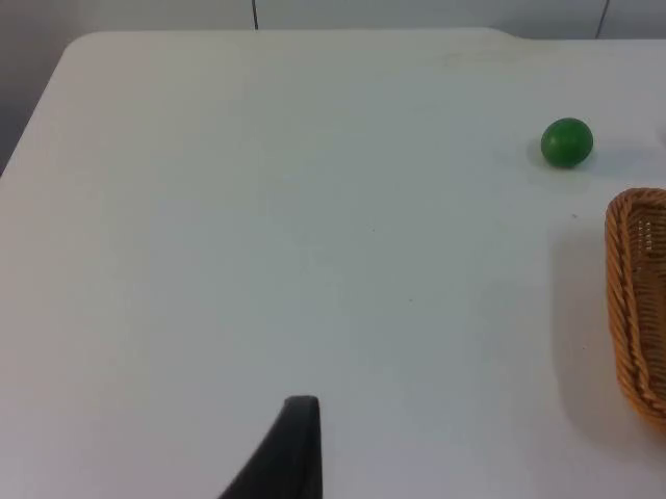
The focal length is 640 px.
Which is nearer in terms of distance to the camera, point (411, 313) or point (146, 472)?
point (146, 472)

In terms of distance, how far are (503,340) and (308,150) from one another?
26.9 centimetres

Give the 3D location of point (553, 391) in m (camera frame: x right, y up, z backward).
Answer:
(0.150, -0.091, -0.446)

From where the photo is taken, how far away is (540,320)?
0.485 m

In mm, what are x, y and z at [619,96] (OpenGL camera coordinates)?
(298, 174, -680)

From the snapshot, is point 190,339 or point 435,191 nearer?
point 190,339

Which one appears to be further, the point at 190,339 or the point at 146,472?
the point at 190,339

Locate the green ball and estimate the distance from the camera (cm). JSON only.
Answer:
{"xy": [567, 141], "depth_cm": 57.9}

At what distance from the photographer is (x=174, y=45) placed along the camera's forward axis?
75.0 cm

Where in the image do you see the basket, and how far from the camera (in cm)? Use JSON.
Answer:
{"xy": [637, 301], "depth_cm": 46.9}

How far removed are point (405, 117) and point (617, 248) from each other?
0.893 ft

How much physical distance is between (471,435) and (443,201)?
0.741 feet

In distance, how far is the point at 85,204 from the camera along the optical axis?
0.569m

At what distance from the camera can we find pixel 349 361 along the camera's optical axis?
46.1 centimetres

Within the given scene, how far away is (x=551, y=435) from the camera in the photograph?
0.424 metres

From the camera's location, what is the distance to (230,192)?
581 mm

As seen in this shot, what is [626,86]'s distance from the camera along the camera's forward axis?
2.269 ft

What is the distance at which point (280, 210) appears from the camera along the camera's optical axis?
0.565 meters

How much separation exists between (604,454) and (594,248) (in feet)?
0.608
